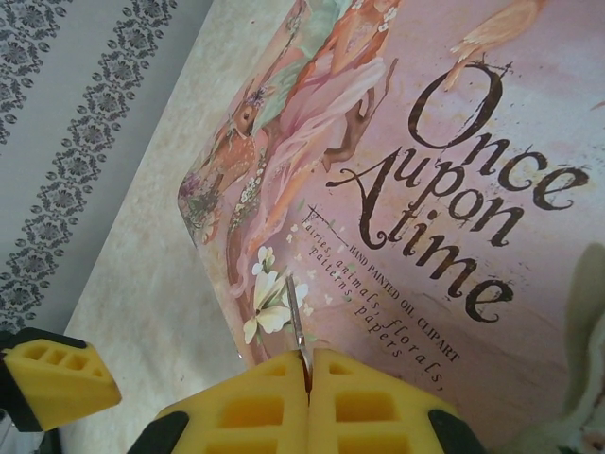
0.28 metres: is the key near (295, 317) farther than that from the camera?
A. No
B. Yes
A

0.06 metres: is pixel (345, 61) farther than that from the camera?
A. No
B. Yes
B

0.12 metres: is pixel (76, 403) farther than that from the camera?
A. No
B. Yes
B

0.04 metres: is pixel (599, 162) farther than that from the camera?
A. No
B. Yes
B

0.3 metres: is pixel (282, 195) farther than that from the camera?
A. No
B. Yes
A

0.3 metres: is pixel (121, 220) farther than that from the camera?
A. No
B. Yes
B

